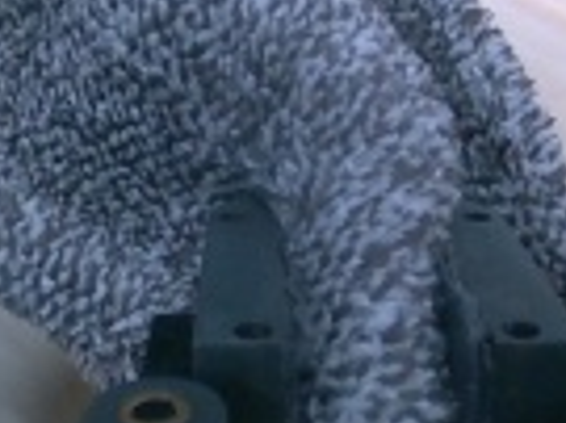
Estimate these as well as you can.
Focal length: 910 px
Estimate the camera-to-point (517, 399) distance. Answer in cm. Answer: Around 7.6 cm.
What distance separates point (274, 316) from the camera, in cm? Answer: Around 8.0 cm.
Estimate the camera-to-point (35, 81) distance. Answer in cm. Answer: Around 11.3 cm.
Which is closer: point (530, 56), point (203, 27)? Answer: Point (203, 27).
